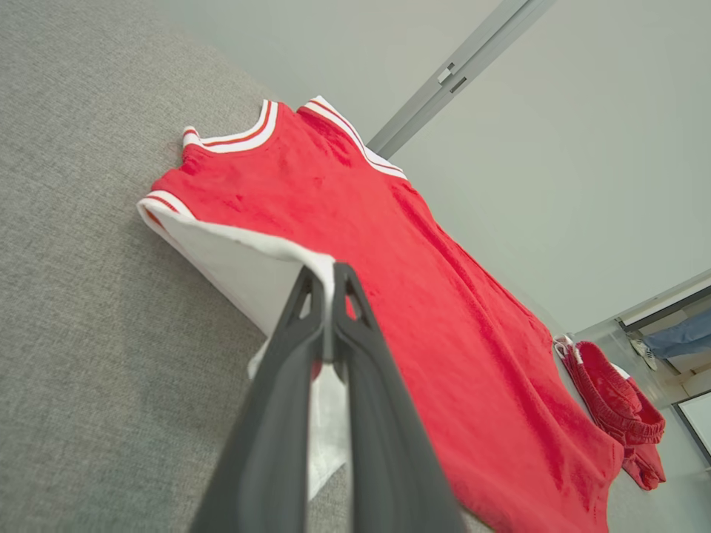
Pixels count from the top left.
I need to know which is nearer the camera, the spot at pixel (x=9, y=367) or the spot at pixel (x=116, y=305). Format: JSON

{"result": "spot at pixel (x=9, y=367)"}

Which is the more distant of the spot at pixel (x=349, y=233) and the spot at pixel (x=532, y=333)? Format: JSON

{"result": "spot at pixel (x=532, y=333)"}

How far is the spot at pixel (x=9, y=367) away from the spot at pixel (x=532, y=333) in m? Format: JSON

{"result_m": 0.476}

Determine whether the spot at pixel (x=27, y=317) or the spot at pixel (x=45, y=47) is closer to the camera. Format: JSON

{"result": "spot at pixel (x=27, y=317)"}

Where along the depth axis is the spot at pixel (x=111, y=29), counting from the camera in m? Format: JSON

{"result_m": 0.216}

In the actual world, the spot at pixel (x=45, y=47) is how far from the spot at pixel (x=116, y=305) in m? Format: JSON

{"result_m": 0.157}

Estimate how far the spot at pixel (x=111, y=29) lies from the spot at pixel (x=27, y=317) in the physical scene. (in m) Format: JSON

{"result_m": 0.216}

